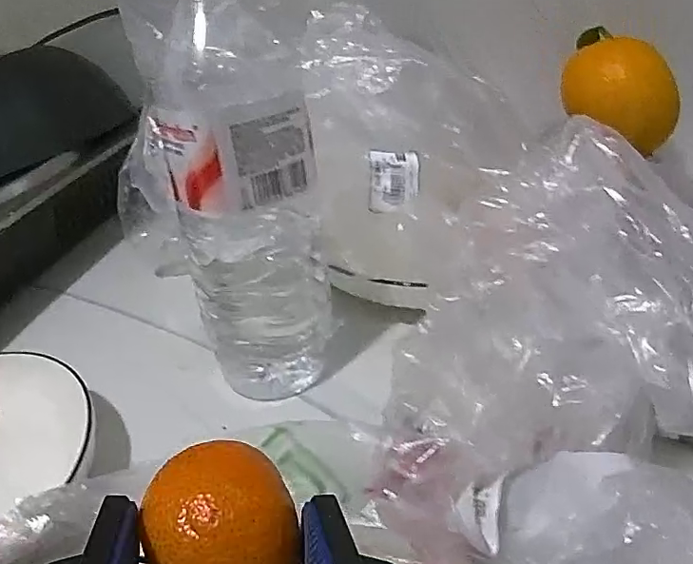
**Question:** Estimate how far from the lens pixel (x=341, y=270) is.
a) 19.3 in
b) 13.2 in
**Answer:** b

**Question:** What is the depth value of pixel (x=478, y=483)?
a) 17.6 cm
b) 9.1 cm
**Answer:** a

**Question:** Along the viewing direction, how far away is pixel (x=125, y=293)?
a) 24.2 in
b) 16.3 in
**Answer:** b

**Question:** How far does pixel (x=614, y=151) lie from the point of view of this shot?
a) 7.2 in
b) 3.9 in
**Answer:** a

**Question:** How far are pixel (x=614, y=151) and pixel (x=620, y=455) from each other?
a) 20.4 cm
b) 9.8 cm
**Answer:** b

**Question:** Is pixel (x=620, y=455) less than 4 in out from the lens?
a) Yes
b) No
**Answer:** b

